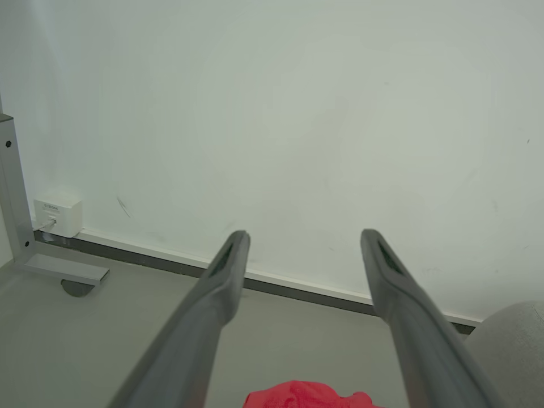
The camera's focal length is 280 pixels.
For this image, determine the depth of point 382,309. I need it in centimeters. 8.0cm
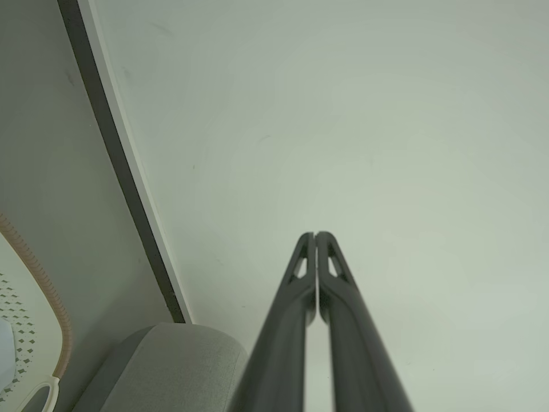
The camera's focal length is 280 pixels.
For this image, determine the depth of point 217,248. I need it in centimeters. 80.4cm
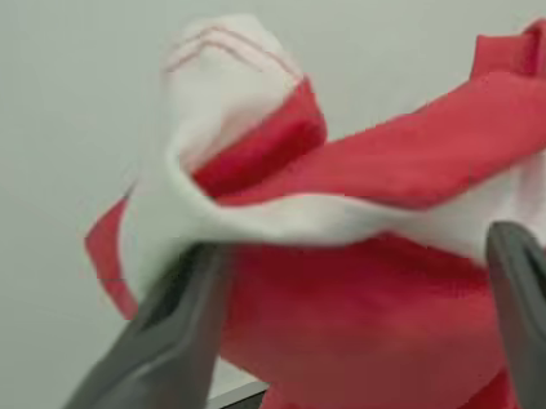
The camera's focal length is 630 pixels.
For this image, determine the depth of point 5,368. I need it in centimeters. 68.2cm
